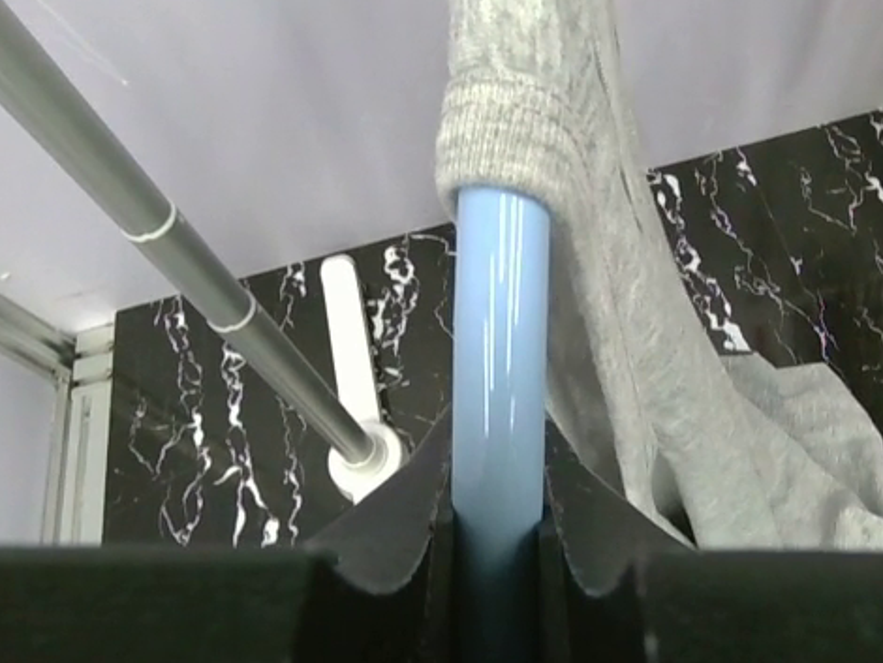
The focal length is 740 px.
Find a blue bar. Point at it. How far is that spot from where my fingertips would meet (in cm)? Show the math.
Where the fingertips would meet: at (504, 427), depth ≈ 14.9 cm
Blue bar: at (500, 314), depth ≈ 9.2 cm
Forward = object depth − fingertip depth = 9.2 − 14.9 = -5.7 cm
Right of the fingertips ≈ 0.0 cm
Down from the fingertips ≈ -2.1 cm
Distance = √(forward² + right² + down²) = √((-5.7)² + 0.0² + (-2.1)²) = 6.1 cm
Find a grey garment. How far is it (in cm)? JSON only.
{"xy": [542, 117], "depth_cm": 9.7}
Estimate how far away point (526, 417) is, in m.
0.093
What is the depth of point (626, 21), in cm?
51.0
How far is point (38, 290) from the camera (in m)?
0.634
